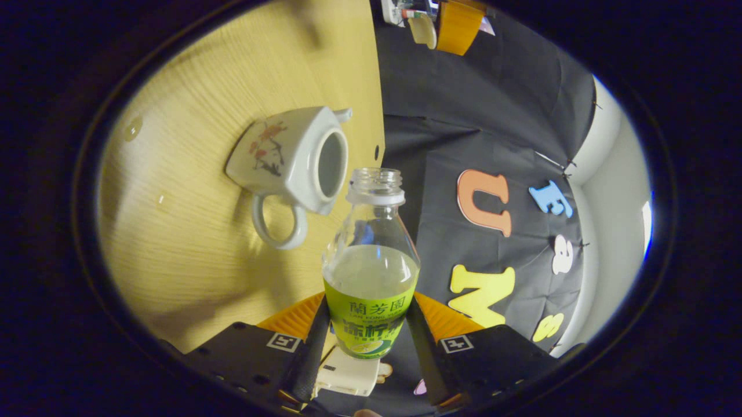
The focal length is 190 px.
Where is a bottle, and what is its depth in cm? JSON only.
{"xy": [369, 256], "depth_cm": 9.5}
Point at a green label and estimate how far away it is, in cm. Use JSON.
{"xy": [367, 319], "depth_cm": 10.2}
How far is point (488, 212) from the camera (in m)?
0.633
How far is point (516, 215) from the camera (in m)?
0.609
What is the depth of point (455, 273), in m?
0.578
